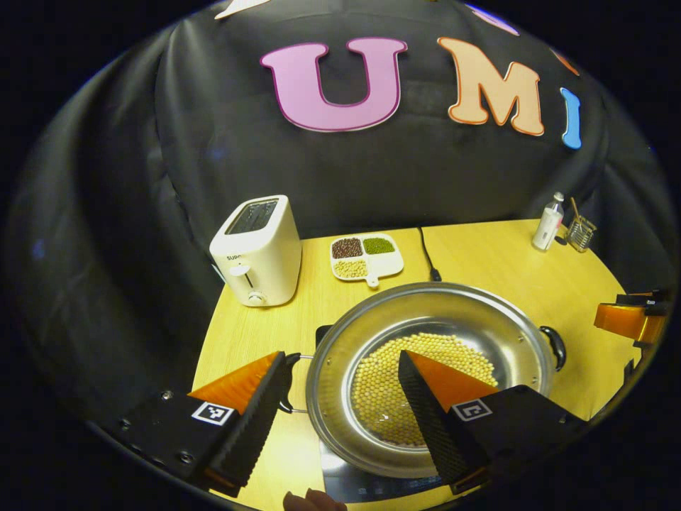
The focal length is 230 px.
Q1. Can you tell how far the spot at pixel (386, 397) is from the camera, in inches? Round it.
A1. 8 in

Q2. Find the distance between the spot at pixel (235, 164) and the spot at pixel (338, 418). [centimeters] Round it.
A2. 55 cm

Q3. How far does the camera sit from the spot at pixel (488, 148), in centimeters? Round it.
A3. 41 cm

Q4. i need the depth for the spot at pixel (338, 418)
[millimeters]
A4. 184 mm

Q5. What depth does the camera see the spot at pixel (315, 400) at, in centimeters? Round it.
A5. 17 cm

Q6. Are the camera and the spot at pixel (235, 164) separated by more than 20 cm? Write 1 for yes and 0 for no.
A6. 1

